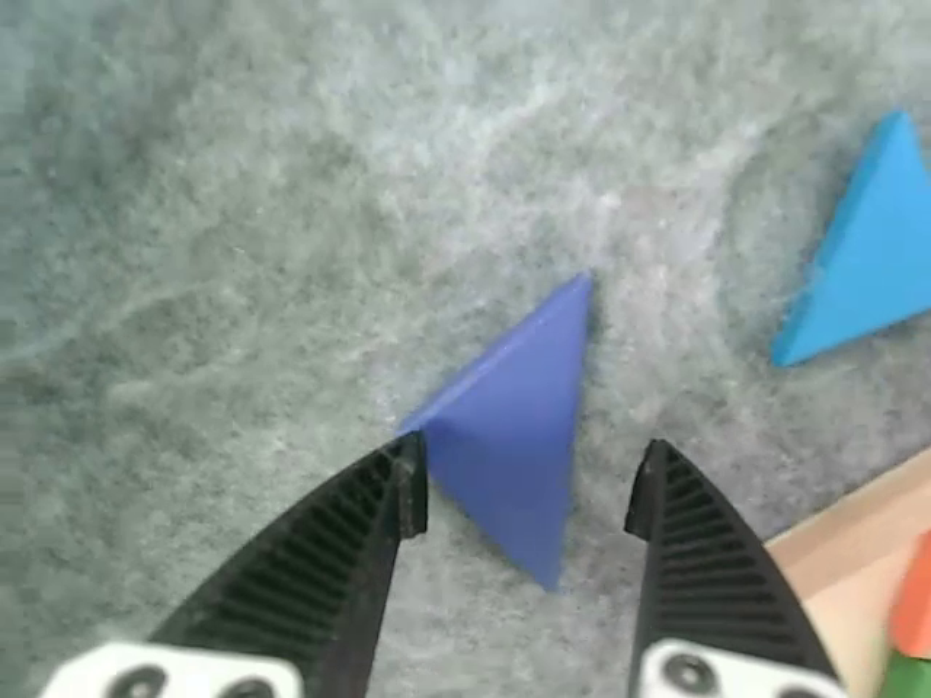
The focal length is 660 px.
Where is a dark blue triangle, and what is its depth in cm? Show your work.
Position in the image: (517, 438)
Edges: (413, 414), (573, 431)
Span in pixels = sqrt((573 - 413)^2 + (431 - 414)^2) = 161 px
Physical span ≈ 3.1 cm
Depth = focal length * physical span / span in pixels = 660 * 3.1 / 161 = 12.7 cm
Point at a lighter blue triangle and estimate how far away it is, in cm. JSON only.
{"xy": [866, 255], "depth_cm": 12.0}
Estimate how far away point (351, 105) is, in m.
0.118
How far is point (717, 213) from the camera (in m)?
0.124
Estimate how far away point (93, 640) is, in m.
0.147
